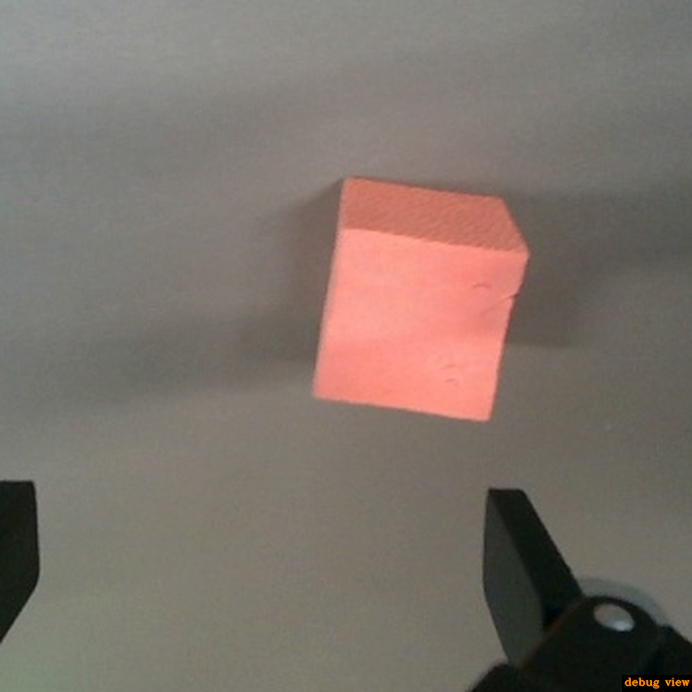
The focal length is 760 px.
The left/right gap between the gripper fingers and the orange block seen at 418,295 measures 4.4 cm right.
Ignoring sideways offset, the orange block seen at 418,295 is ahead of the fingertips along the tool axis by 7.6 cm.
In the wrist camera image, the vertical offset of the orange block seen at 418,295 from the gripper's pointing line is 4.0 cm up.
